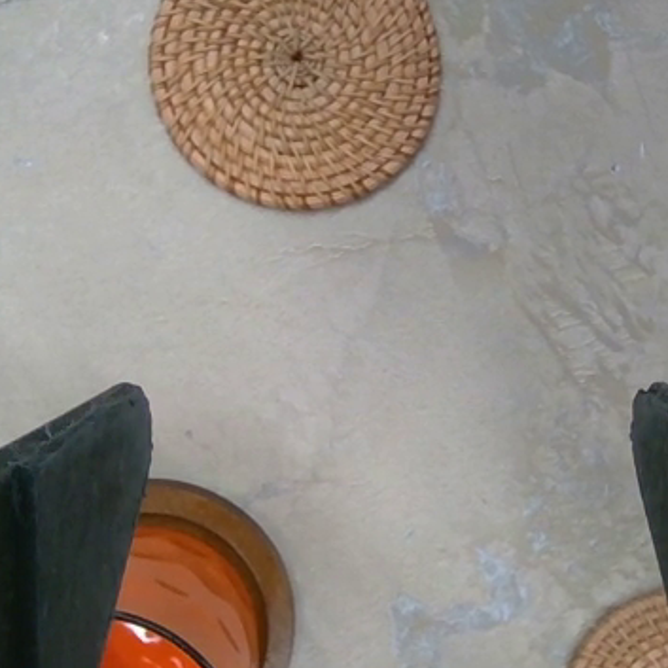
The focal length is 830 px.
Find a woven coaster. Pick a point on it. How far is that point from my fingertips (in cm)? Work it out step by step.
Where the fingertips would meet: at (390, 400), depth ~ 15.0 cm
Woven coaster: at (292, 36), depth ~ 30.3 cm
Forward = object depth - fingertip depth = 30.3 - 15.0 = 15.3 cm
Right of the fingertips ~ -3.8 cm
Down from the fingertips ~ -11.8 cm
Distance = sqrt(forward**2 + right**2 + down**2) = sqrt(15.3**2 + (-3.8)**2 + (-11.8)**2) = 19.7 cm
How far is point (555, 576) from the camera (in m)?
0.327
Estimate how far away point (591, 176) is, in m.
0.321
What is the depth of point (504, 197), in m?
0.318
